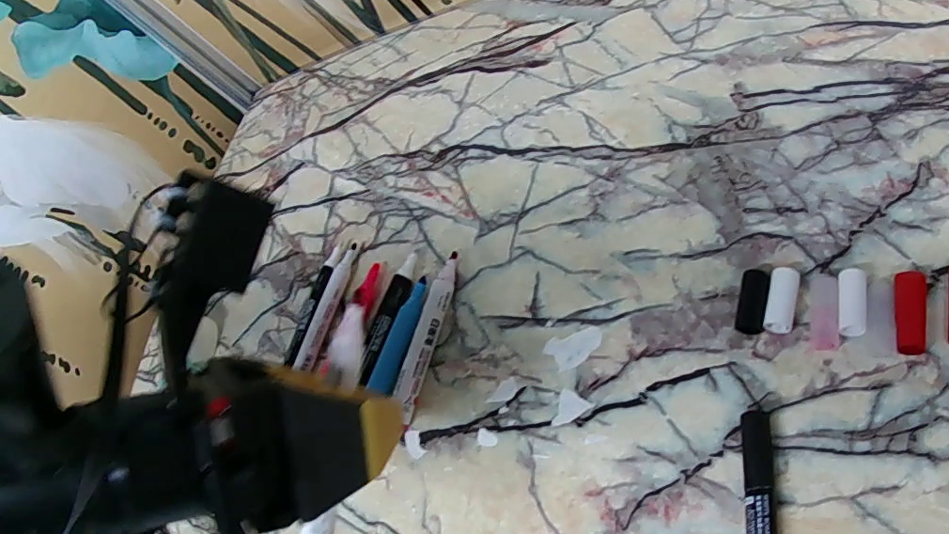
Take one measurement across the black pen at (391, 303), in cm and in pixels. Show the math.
Physical size ≈ 8.9 cm
Edges: (362, 365), (415, 255)
Apparent size = √((415 − 362)² + (365 − 255)²) = 122 px
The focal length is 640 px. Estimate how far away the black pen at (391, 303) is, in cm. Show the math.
Depth = focal length × physical size / apparent size = 640 × 8.9 / 122 = 46.7 cm
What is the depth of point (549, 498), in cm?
33.1
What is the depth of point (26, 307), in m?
0.15
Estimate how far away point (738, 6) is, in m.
0.41
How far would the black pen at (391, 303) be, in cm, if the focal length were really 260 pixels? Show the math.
Depth = focal length × physical size / apparent size = 260 × 8.9 / 122 = 19.0 cm
